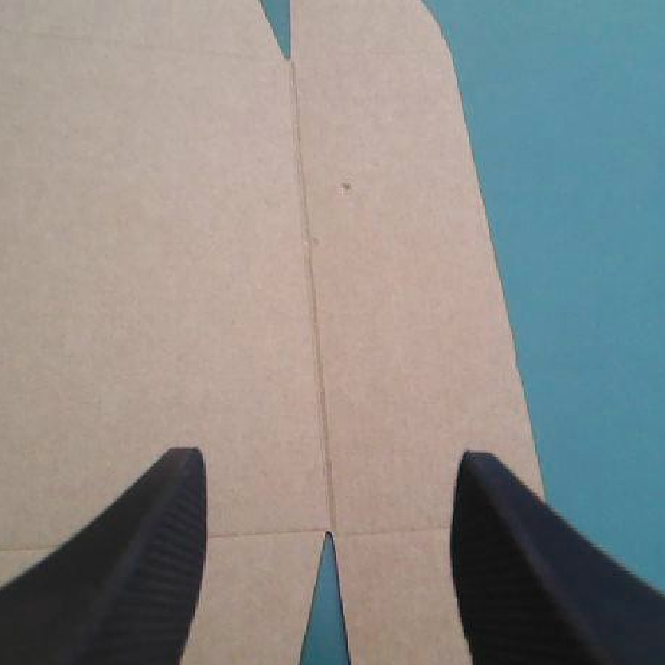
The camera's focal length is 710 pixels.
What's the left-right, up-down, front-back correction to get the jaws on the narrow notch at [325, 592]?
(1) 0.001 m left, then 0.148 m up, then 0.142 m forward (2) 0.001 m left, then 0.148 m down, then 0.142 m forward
(2) 0.001 m left, then 0.148 m down, then 0.142 m forward
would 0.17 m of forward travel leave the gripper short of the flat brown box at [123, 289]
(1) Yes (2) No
(1) Yes
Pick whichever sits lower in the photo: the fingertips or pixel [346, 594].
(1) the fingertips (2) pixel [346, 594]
(2) pixel [346, 594]
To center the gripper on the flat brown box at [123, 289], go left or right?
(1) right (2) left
(2) left
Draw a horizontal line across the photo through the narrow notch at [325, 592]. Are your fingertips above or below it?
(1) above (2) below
(1) above
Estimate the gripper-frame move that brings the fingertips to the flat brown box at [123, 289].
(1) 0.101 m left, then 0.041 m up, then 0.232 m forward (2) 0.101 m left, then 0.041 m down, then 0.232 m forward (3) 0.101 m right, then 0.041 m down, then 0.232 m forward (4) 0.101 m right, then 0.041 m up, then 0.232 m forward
(2) 0.101 m left, then 0.041 m down, then 0.232 m forward
